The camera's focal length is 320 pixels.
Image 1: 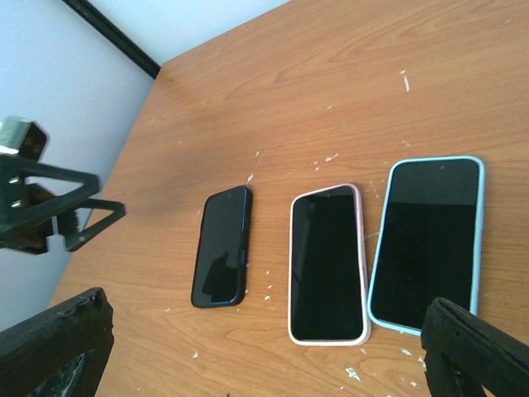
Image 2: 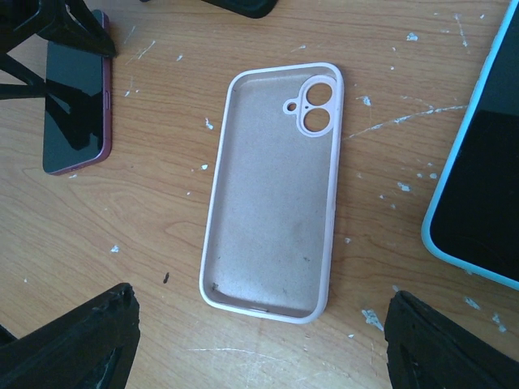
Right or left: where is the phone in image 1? right
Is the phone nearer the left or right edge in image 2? left
